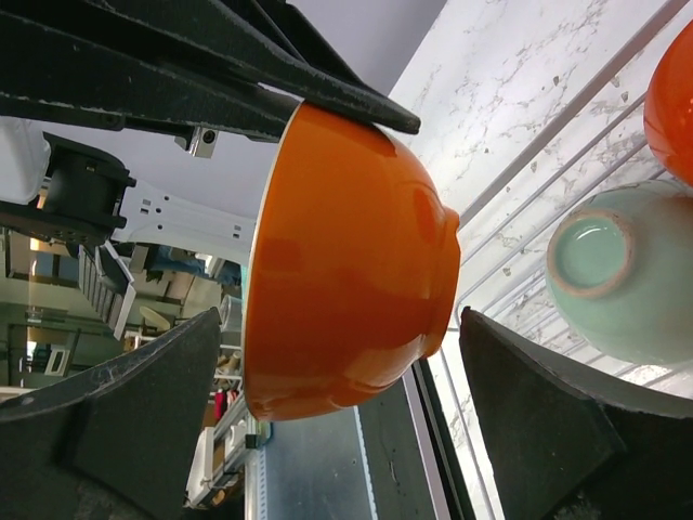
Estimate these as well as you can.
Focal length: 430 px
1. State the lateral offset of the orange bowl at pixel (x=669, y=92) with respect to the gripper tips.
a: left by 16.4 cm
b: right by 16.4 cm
b
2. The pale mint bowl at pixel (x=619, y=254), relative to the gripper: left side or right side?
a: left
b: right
b
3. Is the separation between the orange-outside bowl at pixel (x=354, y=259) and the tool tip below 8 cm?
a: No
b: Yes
b
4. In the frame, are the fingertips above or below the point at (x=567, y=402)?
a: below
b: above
b
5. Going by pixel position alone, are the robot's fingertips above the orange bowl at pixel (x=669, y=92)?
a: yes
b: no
b
